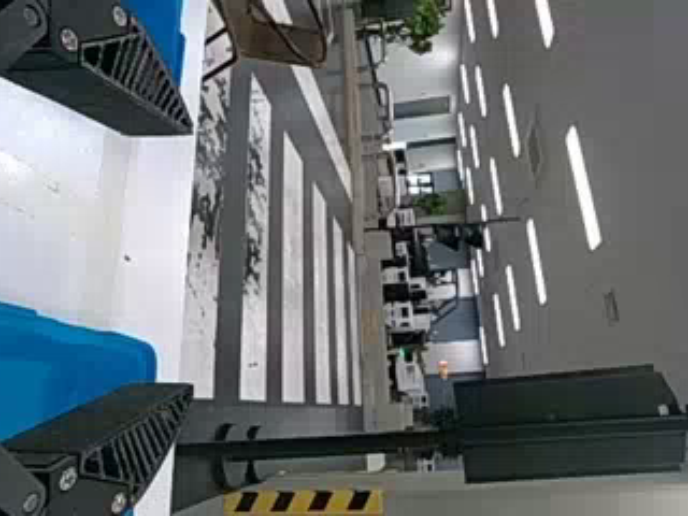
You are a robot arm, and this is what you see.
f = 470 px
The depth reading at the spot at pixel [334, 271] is 5.52 meters.
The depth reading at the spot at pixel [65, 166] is 0.51 meters.
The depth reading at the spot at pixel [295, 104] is 4.55 meters.
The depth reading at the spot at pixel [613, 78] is 3.62 meters.
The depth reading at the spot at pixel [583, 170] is 4.39 meters.
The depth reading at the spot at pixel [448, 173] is 7.61 meters.
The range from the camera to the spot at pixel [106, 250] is 0.56 meters.
